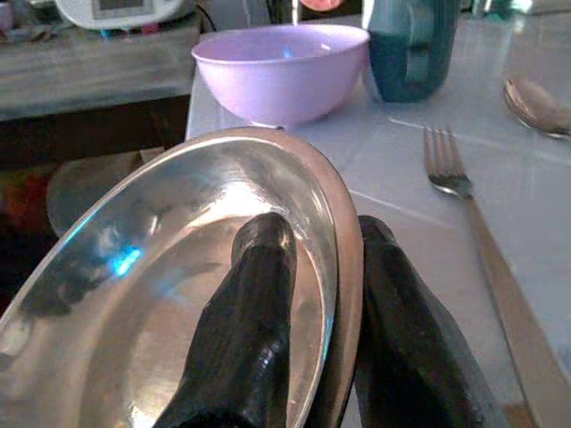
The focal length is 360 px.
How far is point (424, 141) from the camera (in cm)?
24.1
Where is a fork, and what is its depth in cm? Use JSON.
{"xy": [538, 367], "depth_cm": 11.6}
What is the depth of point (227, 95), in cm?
25.4
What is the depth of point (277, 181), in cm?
12.8
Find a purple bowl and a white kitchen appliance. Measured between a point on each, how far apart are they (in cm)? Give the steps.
Purple bowl: pixel (280, 75), depth ≈ 23.2 cm
White kitchen appliance: pixel (95, 15), depth ≈ 71.2 cm
Difference in the image plane ≈ 47.3 cm
Depth difference = 71.2 - 23.2 = 48.0 cm
Distance = sqrt(difference in the image plane^2 + depth difference^2) = sqrt(47.3^2 + 48.0^2) = 67.4 cm
